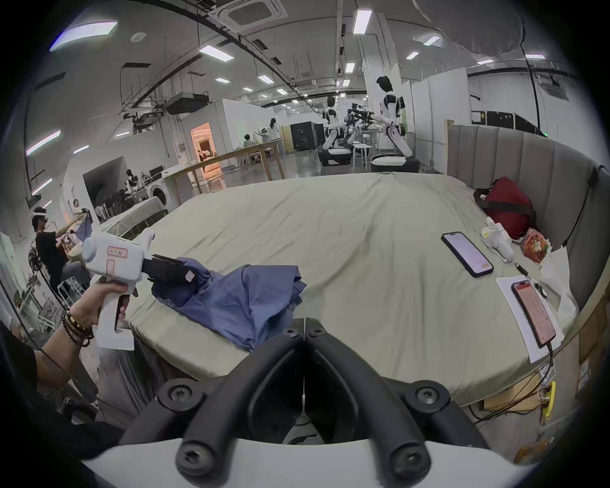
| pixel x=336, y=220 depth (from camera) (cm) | 55.4 |
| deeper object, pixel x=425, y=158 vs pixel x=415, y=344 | pixel x=425, y=158 |
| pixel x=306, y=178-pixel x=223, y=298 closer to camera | pixel x=223, y=298 |
